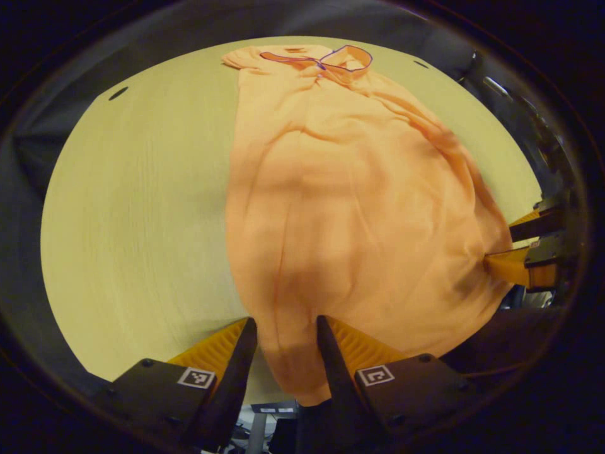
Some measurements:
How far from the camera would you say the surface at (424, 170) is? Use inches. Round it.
7 inches.
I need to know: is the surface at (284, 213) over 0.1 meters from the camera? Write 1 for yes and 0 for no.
1
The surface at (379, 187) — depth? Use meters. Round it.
About 0.16 meters from the camera.
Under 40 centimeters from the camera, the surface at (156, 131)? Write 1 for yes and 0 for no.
1
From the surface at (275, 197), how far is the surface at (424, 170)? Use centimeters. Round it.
roughly 15 centimeters
